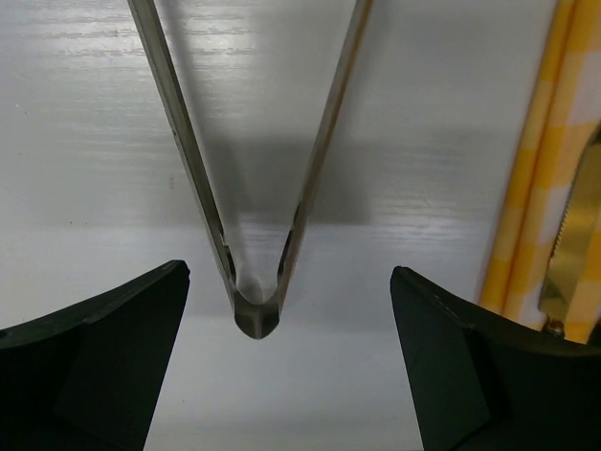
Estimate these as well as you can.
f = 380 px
Q: Could you check which is nearer to the camera, the point at (155, 39) or the point at (507, 328)?
A: the point at (507, 328)
Q: Between the point at (502, 355) and the point at (359, 219), how much farther out is the latter? A rough figure will do.
A: roughly 11 centimetres
Q: I'd like the distance from the camera to the point at (229, 169). A rough figure will do.
A: roughly 16 centimetres
Q: Which of the point at (187, 236) and the point at (225, 361) is at the greater distance from the camera?
A: the point at (225, 361)
